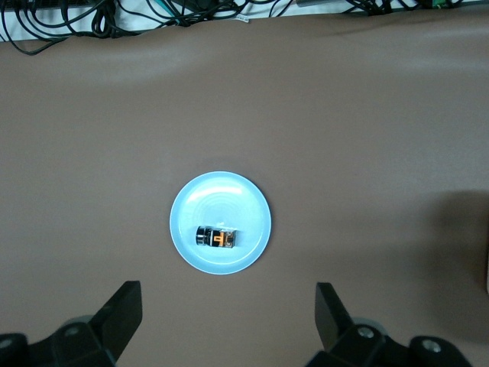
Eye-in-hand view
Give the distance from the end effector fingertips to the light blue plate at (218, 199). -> approx. 15.5 inches
